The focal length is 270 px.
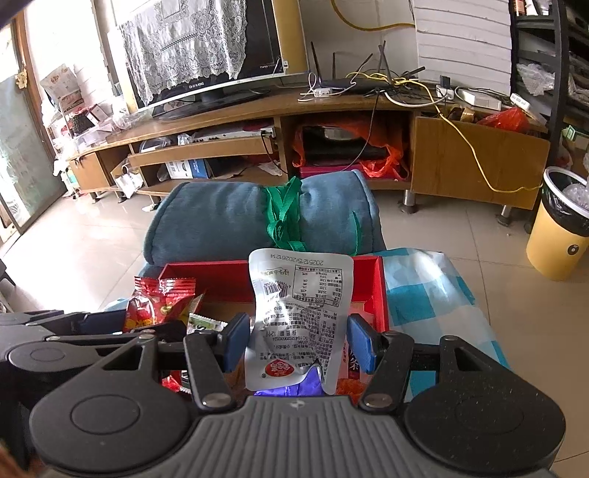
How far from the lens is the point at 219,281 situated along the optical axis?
0.343 m

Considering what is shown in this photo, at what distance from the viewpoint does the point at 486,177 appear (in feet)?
1.988

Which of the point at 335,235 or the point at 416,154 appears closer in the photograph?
the point at 335,235

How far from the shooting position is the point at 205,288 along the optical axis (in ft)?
1.169

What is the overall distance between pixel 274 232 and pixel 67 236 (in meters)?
1.658

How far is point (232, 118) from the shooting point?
749 mm

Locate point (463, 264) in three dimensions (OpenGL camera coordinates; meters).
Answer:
(0.477, -0.024, -0.684)

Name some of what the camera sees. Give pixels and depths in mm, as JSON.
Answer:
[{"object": "silver pouch", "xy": [300, 316], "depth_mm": 133}, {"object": "checked cloth", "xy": [434, 294], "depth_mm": 312}]

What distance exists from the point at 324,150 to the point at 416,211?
375 millimetres

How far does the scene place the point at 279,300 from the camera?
137 millimetres

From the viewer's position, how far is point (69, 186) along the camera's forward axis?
169.6cm

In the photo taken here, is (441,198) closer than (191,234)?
No

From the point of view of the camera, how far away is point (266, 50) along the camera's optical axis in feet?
2.428

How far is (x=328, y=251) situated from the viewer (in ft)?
1.230

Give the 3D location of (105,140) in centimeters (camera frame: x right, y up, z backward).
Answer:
(-95.9, 57.6, -103.4)

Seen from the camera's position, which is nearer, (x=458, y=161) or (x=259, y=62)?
(x=458, y=161)

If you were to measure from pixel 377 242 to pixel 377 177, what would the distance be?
0.467m

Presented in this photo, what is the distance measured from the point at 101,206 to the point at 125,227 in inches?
20.35
